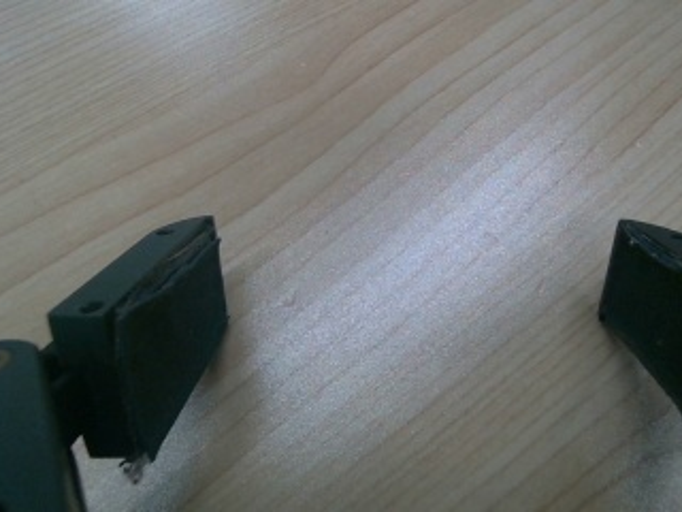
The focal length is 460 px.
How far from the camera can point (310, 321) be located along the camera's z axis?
10.3 cm

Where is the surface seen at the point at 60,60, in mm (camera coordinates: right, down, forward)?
(-79, -55, 138)

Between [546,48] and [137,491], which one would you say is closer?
[137,491]

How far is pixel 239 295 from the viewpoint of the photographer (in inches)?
4.17

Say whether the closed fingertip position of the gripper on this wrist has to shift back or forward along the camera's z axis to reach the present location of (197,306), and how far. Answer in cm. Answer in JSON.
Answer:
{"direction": "back", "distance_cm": 2.3}

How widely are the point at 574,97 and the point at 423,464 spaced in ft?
0.340

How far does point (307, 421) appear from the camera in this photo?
0.309 feet

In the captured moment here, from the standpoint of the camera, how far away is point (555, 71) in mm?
127

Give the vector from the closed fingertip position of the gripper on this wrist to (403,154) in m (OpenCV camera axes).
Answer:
(0.002, -0.021, 0.012)

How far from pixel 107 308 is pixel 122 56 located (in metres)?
0.102

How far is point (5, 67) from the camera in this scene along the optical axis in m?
0.138

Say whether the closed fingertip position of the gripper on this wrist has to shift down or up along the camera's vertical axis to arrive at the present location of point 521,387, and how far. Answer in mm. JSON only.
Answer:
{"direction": "down", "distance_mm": 32}

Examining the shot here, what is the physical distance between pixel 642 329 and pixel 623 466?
2.9 cm

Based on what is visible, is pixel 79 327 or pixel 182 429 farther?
pixel 182 429

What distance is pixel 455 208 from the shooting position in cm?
11.1

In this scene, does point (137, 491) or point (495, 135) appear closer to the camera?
point (137, 491)

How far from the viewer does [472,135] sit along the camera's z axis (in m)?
0.120

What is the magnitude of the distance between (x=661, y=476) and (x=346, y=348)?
6.8 cm

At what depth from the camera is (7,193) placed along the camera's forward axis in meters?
0.121

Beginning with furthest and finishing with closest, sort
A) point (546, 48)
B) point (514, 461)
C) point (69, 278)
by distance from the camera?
point (546, 48)
point (69, 278)
point (514, 461)

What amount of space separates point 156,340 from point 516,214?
0.083 meters

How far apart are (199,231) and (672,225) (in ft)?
0.357

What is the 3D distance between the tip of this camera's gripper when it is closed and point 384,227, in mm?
6

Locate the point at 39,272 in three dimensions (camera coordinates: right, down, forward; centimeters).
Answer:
(-6.8, 0.4, 11.1)

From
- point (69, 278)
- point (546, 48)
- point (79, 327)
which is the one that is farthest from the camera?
point (546, 48)

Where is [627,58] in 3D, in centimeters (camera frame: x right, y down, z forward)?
(8.4, -5.8, 12.8)

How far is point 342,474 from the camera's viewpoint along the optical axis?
9.0 cm
